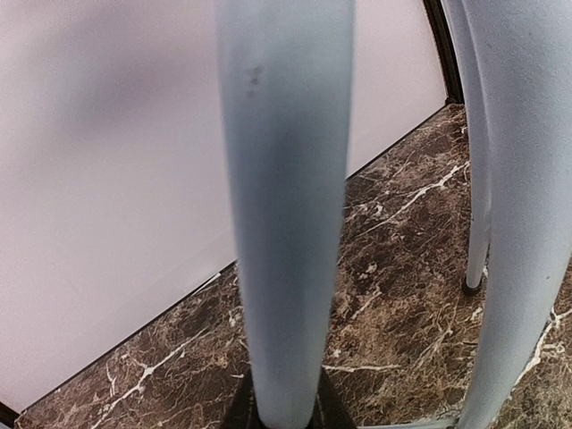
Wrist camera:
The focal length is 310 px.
Q1. From the camera, how far is point column 411, row 264? A rough figure will do.
A1. about 31 cm

Q2. From the camera, how far is point column 164, row 85? A rough figure will do.
A2. about 36 cm

Q3. Determine whether point column 89, row 330 or point column 405, row 63 is closer to the camera.
A3. point column 89, row 330

Q4. Which has more distance from the camera: point column 190, row 153 or point column 399, row 305?
A4. point column 190, row 153

Q5. how far away is point column 216, row 405 from the camera in this shot
A rough figure will do.
A5. about 27 cm

